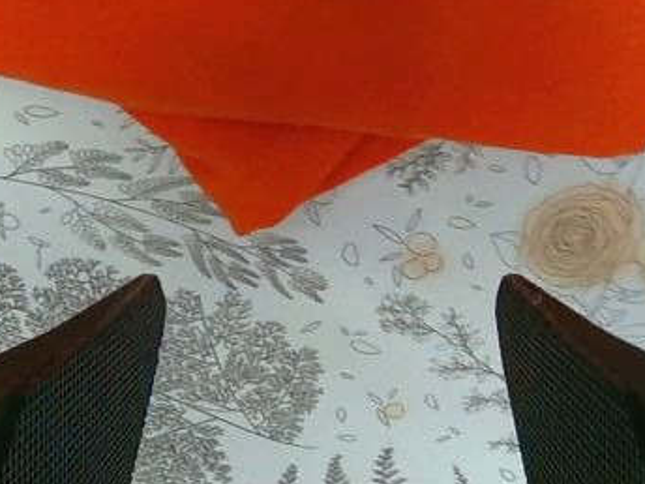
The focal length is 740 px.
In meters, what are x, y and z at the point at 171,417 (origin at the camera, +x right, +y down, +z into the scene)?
(-0.055, 0.064, 0.274)

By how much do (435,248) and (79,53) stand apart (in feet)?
0.401

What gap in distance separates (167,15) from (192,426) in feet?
0.508

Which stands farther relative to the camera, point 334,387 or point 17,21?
point 334,387

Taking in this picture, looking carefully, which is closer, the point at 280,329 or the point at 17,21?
the point at 17,21

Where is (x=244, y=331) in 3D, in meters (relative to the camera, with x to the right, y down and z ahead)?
(-0.026, 0.030, 0.254)

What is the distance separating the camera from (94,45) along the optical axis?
191mm

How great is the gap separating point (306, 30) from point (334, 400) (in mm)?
140

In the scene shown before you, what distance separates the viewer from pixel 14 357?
0.101 m

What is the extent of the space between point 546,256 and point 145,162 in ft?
0.430

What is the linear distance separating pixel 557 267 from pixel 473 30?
0.303ft

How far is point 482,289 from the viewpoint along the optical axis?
24.8 cm

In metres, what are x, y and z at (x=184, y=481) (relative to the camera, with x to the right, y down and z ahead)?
(-0.053, 0.092, 0.292)

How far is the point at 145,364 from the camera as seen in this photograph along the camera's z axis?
13.7 cm

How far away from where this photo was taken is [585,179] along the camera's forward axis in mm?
227

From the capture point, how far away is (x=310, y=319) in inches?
9.92

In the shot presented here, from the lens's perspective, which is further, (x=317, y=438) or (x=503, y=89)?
(x=317, y=438)

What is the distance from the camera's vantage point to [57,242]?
9.19 inches

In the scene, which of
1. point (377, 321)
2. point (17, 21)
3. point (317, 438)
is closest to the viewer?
point (17, 21)

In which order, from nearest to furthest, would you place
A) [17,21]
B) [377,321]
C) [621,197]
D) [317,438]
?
[17,21], [621,197], [377,321], [317,438]

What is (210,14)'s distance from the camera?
187 millimetres

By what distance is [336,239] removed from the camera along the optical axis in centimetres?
23.5
